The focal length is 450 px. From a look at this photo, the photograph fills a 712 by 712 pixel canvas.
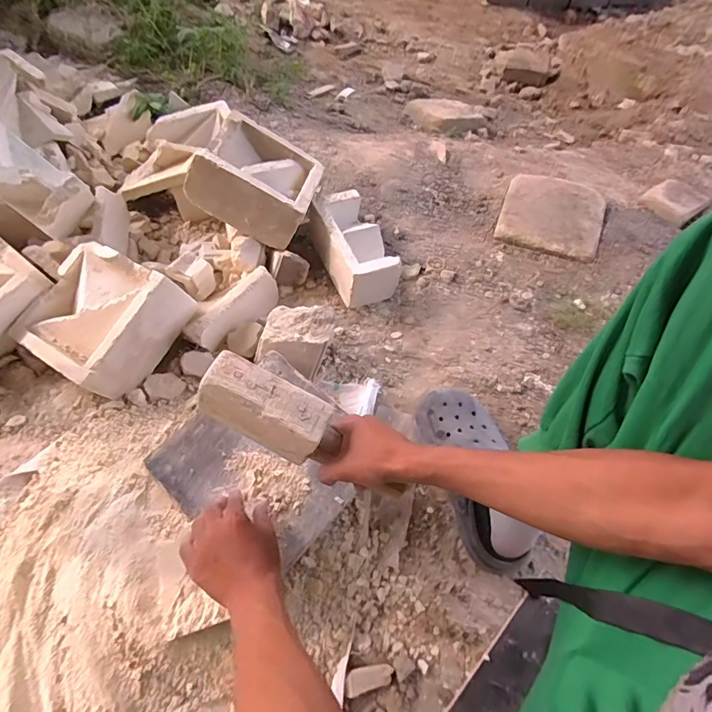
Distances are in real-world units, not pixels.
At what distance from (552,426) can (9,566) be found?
659 millimetres

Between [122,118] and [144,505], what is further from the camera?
[122,118]

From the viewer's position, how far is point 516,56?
1.633 meters

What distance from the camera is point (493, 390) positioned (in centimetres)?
75.8

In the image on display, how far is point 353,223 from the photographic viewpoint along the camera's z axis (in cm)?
89.3

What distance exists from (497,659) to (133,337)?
2.027 ft

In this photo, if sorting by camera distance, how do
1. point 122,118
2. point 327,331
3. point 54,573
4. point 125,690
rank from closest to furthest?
point 125,690, point 54,573, point 327,331, point 122,118

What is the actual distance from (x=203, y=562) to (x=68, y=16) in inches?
54.19

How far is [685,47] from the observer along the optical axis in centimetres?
133.5

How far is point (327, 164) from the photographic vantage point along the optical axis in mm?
1011

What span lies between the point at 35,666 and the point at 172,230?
2.413 ft

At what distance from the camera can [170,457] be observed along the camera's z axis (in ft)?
1.988

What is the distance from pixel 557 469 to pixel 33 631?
23.16 inches

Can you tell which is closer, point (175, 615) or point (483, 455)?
point (483, 455)

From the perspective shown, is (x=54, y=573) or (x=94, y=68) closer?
(x=54, y=573)

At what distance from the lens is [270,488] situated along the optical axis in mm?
587

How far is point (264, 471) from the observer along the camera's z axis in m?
0.598

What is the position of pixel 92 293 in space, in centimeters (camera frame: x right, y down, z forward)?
(-41.1, -9.7, 69.6)

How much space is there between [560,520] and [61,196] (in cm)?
81.8

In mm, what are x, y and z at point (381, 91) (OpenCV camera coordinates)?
(88, -927, 1562)

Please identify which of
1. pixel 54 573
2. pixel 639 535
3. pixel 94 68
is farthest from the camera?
pixel 94 68

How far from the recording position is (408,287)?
0.869 m

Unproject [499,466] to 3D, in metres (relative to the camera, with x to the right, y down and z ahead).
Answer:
(0.131, 0.100, 0.406)
